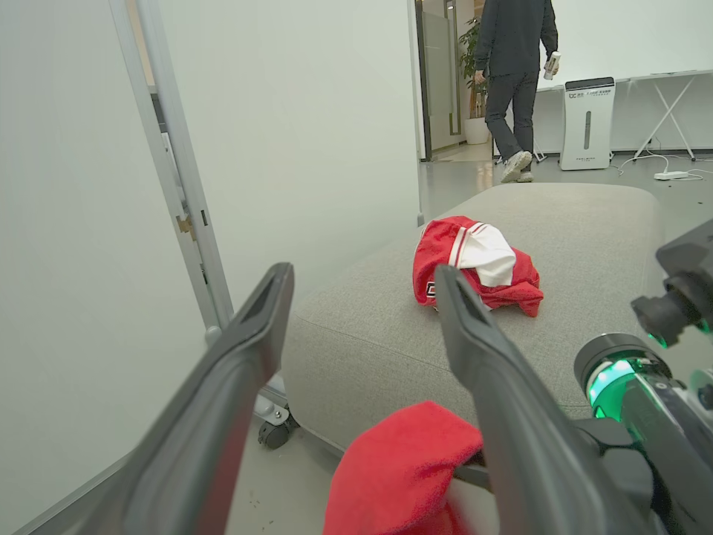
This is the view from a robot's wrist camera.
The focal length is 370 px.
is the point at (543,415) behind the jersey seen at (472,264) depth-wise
No.
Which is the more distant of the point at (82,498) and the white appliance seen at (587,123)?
The white appliance seen at (587,123).
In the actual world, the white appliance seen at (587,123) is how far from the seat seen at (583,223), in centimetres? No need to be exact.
Approx. 272 centimetres.
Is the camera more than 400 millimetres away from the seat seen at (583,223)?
Yes.
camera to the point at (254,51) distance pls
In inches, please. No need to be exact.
Approx. 32 inches.
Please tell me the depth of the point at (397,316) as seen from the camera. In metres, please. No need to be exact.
Approx. 0.55 metres.
